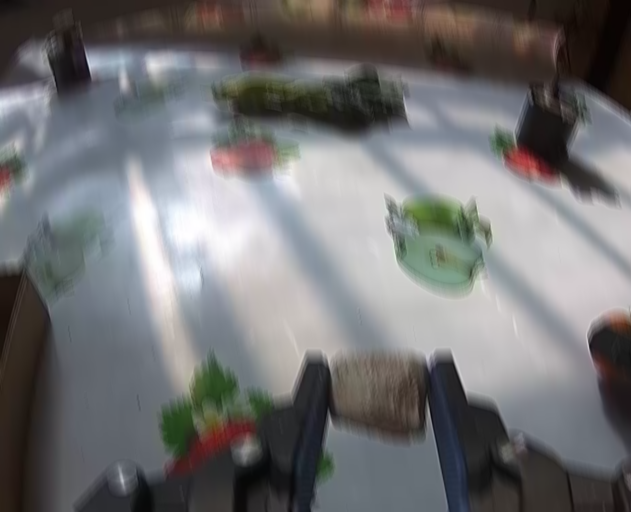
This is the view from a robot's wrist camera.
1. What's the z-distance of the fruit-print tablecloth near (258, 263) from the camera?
Approx. 25.5cm.
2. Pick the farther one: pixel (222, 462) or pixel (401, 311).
Pixel (401, 311).
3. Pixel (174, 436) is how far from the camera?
Approx. 17.5cm.
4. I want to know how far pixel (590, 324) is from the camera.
Approx. 22.3cm.
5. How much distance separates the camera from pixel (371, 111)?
Approx. 38.8cm.
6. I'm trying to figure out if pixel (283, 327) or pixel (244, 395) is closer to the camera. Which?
Pixel (244, 395).
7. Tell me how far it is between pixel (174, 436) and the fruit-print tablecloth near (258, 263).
Approx. 11.7cm.
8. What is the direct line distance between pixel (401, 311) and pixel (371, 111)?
Approx. 23.2cm.
